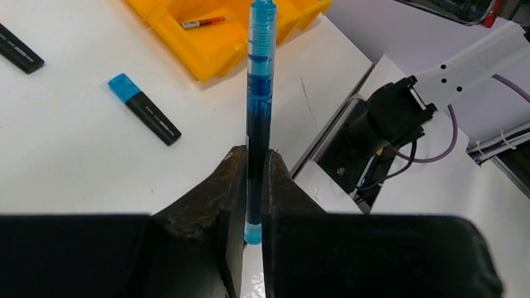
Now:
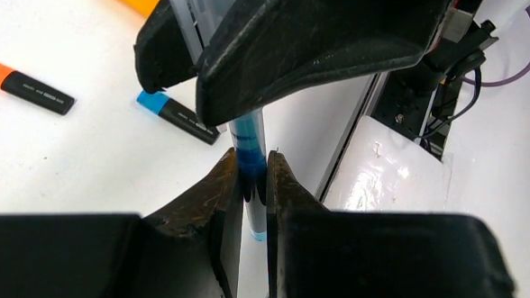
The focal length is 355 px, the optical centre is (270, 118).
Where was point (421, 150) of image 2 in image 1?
[353, 204]
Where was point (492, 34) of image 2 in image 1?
[433, 114]
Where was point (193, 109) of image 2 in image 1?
[159, 108]
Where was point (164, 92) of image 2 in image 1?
[137, 84]
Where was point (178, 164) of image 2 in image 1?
[131, 154]
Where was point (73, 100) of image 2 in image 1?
[43, 63]
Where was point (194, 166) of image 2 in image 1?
[146, 160]
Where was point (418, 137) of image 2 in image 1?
[353, 192]
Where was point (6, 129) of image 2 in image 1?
out of view
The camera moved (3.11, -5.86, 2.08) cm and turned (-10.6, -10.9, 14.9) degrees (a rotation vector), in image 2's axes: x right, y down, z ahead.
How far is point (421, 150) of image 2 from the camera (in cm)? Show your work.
Same point in image 1: (353, 204)
Lens distortion: small
Without the rotation = (353, 204) rotated by (10.6, 10.9, -14.9) degrees = (437, 107)
Shift in y = 107 − 150 = -43 px
Pixels from centre = 107 − 118 = -11 px
Depth = (focal length × move down − pixels from centre × move ahead) / shift = (355 × (-5.86) − (-11) × 2.08) / (-43) = (-2080.3 − (-22.88)) / (-43) = -2057.42 / (-43) = 47.8 cm
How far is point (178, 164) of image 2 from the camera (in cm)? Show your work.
Same point in image 1: (131, 154)
Lens distortion: small
Without the rotation = (131, 154) rotated by (10.6, 10.9, -14.9) degrees = (209, 113)
Shift in y = 113 − 164 = -51 px
Pixels from centre = 113 − 118 = -5 px
Depth = (focal length × move down − pixels from centre × move ahead) / shift = (355 × (-5.86) − (-5) × 2.08) / (-51) = (-2080.3 − (-10.4)) / (-51) = -2069.9 / (-51) = 40.6 cm
